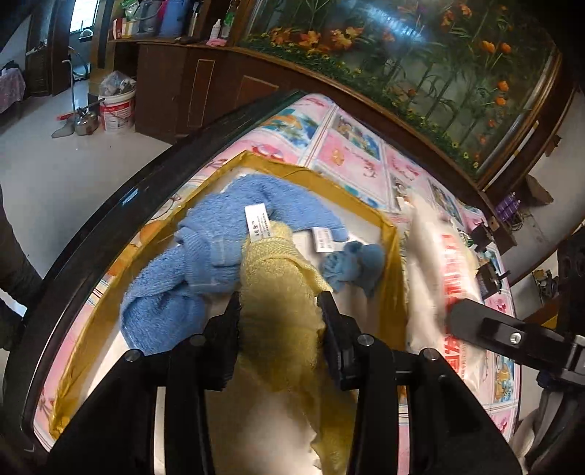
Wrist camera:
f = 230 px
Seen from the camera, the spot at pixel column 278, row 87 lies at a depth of 106.7 cm.
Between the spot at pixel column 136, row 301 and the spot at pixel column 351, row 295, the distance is 17.5 cm.
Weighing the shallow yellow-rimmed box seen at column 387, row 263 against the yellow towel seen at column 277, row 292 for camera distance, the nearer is the yellow towel.
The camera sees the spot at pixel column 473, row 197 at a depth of 111.6 cm.
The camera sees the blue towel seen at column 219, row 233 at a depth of 13.0 cm.
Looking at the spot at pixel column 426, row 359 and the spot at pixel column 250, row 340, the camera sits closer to the spot at pixel column 426, row 359.
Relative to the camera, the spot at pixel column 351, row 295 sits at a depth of 19.8 cm.
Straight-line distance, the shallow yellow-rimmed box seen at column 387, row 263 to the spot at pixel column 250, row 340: 16.6 cm.
